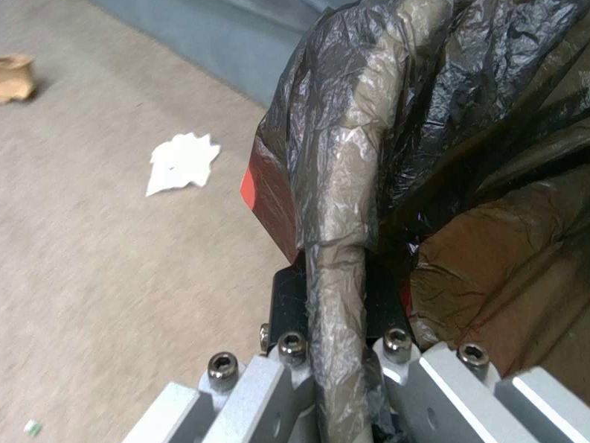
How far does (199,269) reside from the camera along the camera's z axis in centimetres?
58.2

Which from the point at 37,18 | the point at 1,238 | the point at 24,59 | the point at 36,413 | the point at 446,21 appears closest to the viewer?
the point at 446,21

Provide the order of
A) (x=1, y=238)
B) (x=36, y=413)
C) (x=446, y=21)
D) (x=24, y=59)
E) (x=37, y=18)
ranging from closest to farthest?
1. (x=446, y=21)
2. (x=36, y=413)
3. (x=1, y=238)
4. (x=24, y=59)
5. (x=37, y=18)

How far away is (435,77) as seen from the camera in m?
0.14

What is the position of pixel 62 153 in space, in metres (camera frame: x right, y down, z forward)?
(-0.458, -0.100, 0.722)

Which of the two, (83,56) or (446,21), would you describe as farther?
(83,56)

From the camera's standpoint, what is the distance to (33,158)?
72.5 centimetres

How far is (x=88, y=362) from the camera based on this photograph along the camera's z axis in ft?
1.60

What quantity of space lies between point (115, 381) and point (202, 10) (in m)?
0.52

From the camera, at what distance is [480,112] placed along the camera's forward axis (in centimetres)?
13.8

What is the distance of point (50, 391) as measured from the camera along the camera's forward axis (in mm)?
471

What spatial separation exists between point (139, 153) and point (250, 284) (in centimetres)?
34.1

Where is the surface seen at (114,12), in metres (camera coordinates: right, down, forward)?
(-0.489, -0.426, 0.998)

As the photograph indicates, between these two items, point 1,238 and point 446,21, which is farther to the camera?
point 1,238

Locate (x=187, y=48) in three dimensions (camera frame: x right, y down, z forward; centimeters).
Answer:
(-24.3, -29.4, 83.2)

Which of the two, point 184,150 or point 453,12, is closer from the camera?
point 453,12

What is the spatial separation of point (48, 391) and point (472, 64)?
21.80 inches

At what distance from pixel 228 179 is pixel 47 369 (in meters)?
0.35

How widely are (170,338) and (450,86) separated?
0.47m

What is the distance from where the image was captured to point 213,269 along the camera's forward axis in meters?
0.58

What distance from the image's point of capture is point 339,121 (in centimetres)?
11.9

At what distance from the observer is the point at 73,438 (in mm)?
439

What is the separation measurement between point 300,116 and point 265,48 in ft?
1.82
